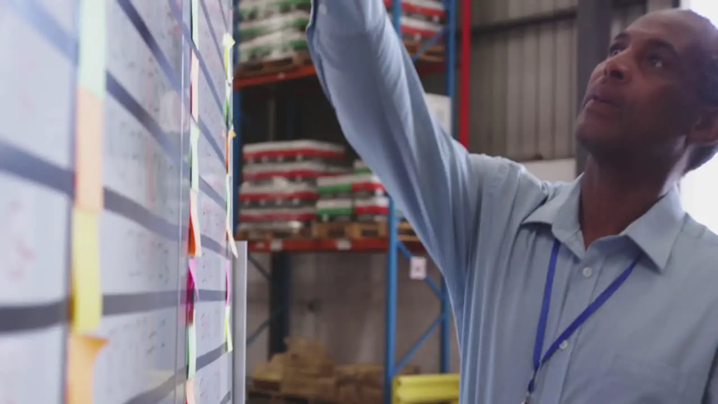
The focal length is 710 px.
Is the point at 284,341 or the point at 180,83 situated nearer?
the point at 180,83

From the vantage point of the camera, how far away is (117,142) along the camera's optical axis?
782 mm

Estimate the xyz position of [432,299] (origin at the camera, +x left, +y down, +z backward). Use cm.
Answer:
(-62, 82, -595)

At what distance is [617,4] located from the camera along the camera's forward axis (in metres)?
5.37

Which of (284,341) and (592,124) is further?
(284,341)

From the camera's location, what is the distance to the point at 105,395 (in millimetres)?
746

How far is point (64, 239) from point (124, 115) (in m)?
0.25

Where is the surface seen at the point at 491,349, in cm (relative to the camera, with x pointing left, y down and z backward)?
(-30, 33, -162)

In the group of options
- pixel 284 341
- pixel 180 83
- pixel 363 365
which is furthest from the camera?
pixel 284 341

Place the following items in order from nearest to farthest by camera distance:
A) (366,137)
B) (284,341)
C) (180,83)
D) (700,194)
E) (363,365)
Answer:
1. (180,83)
2. (366,137)
3. (700,194)
4. (363,365)
5. (284,341)

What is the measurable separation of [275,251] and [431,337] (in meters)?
1.53

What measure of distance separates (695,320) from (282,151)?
14.4ft

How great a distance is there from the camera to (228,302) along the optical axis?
5.92 feet

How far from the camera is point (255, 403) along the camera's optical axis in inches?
237

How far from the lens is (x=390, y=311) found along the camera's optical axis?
5.14 meters

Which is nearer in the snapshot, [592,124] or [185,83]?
[185,83]

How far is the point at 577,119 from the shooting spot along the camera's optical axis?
1.68 meters

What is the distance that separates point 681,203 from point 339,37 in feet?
3.36

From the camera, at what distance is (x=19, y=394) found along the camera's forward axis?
1.74ft

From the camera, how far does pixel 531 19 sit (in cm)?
572

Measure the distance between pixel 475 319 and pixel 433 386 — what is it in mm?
3527

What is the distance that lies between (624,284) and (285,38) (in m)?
4.41

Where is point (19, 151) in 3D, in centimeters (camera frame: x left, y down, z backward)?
(25, -4, -52)
